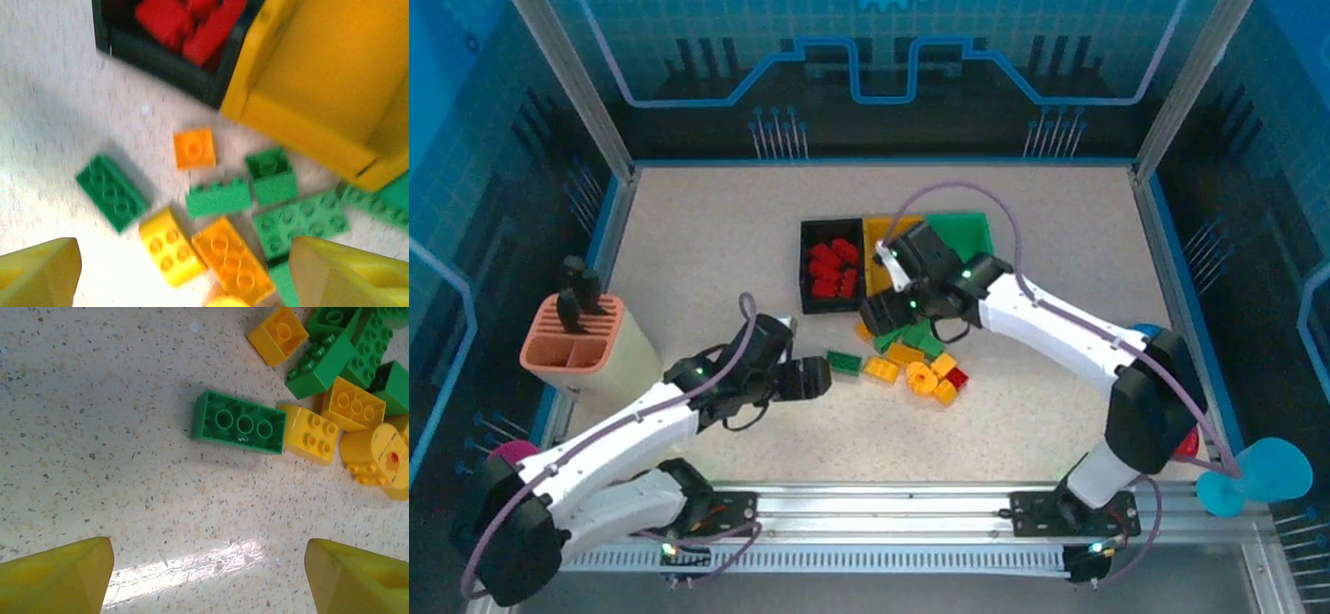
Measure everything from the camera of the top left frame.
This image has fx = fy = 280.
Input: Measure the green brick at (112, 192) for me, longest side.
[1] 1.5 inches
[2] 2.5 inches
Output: 2
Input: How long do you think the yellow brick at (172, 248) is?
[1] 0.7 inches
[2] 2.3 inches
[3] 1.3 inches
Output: 2
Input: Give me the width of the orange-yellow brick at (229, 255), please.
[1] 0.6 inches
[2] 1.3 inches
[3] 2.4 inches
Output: 2
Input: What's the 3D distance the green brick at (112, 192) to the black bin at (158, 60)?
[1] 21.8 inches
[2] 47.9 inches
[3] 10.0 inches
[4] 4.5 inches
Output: 4
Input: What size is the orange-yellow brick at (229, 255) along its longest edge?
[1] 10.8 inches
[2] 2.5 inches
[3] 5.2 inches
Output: 2
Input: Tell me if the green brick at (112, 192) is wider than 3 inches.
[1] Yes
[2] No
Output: 2
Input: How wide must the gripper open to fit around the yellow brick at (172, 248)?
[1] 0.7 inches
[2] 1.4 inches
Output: 2
